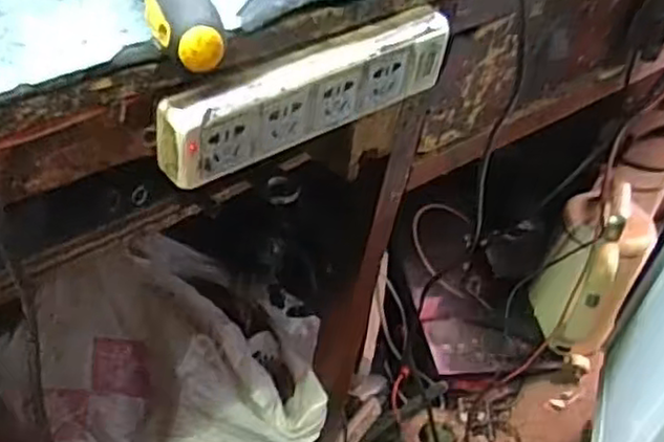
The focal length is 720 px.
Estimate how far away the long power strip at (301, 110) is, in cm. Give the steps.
Opposite edges: (156, 152), (447, 45)
Actual span ≈ 19.5 cm
Span in the image = √((447 - 156)² + (152 - 45)²) = 310 px
Depth = focal length · actual span / span in the image = 720 · 19.5 / 310 = 45.3 cm
